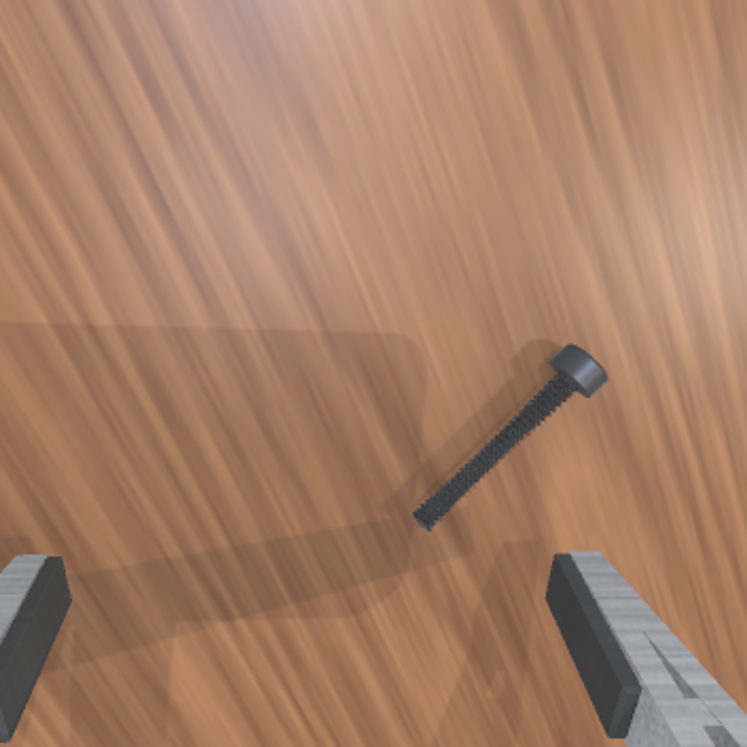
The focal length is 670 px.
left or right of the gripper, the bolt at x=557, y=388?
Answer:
Right
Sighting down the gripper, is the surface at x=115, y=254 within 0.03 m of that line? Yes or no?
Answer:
No
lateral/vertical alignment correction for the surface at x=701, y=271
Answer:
Right: 0.057 m / up: 0.037 m
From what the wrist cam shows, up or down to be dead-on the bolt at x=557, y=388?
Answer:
Up
